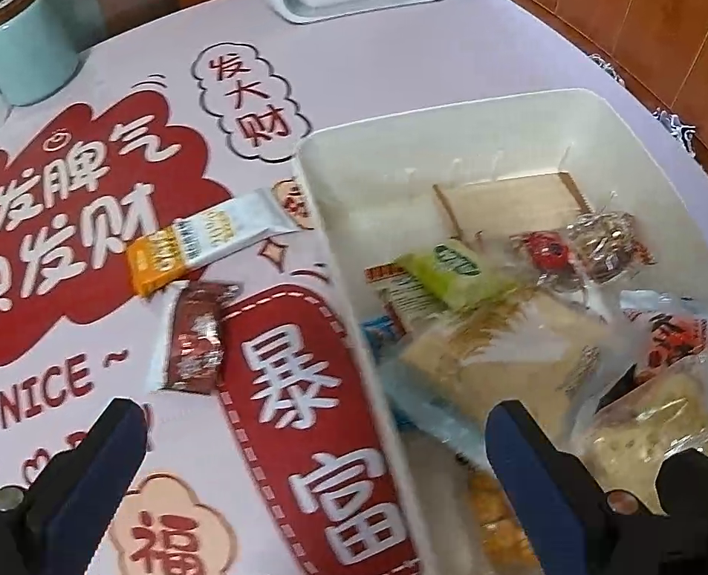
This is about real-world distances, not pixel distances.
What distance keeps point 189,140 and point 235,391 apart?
241 mm

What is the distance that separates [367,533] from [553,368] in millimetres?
141

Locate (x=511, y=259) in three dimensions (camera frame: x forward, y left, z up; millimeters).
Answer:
(278, -100, 17)

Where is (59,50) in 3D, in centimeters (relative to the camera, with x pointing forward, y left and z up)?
(41.6, 35.2, 29.2)

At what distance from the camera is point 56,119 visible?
417 mm

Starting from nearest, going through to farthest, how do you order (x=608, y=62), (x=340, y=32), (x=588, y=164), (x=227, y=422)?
(x=227, y=422) < (x=588, y=164) < (x=340, y=32) < (x=608, y=62)

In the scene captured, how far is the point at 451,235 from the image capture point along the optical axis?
32.7 centimetres

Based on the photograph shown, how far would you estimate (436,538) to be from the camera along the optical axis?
0.231 m

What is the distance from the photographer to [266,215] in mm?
329

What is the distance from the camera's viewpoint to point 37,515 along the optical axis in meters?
0.061

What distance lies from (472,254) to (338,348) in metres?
0.105

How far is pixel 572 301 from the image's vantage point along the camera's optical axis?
272mm

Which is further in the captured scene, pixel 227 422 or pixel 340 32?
pixel 340 32

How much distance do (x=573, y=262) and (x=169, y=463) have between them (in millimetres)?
285

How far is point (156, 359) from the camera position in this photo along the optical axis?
286 mm

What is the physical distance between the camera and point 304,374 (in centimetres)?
28.8

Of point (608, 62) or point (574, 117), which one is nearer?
point (574, 117)

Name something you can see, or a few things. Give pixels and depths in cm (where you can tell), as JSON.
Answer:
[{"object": "white bin", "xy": [336, 224]}, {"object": "orange-and-white bar", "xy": [203, 243], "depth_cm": 31.1}, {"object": "dark red packet", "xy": [192, 347], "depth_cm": 28.2}, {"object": "desk", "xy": [500, 53], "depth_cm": 45.6}]
